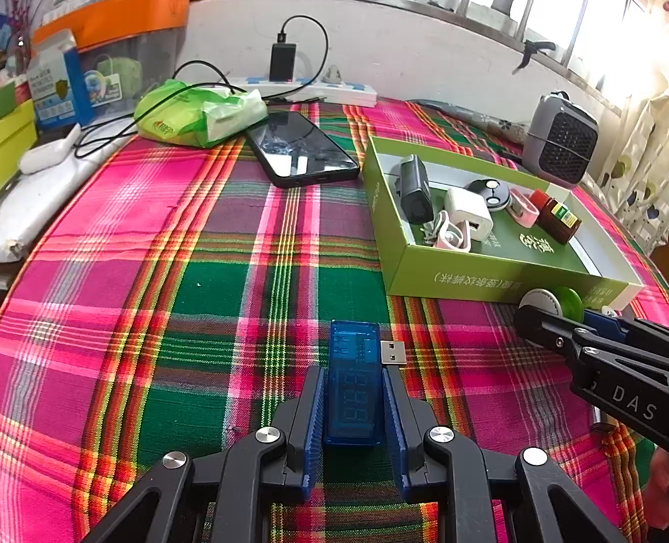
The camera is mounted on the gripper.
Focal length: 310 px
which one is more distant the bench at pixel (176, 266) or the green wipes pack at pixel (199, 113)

It's the green wipes pack.

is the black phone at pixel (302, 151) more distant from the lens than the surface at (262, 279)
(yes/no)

Yes

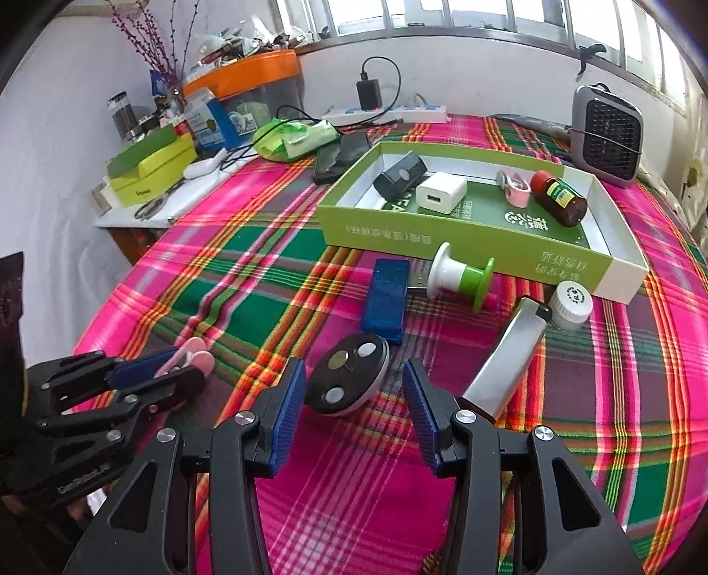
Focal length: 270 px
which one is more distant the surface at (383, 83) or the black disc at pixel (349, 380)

It's the surface at (383, 83).

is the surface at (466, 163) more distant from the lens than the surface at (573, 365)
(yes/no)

Yes

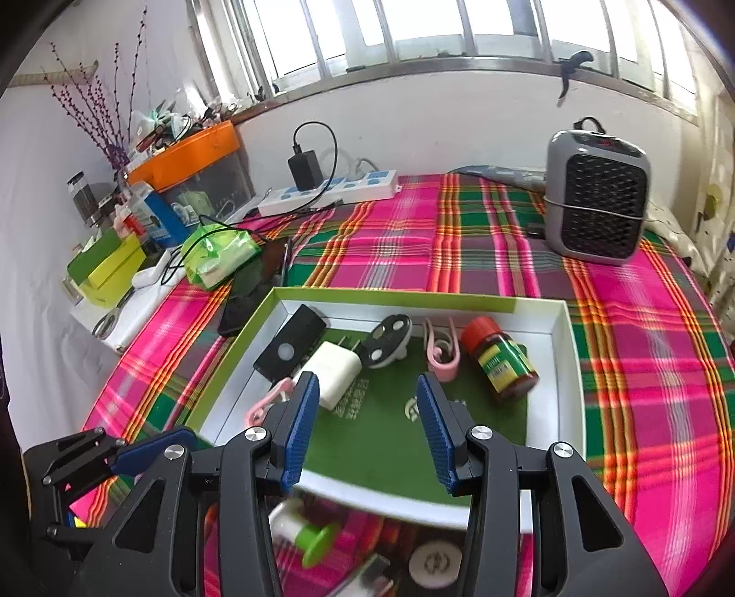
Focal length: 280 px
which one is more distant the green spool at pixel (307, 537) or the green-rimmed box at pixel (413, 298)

It's the green-rimmed box.

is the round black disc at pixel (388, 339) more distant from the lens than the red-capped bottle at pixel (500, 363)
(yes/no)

Yes

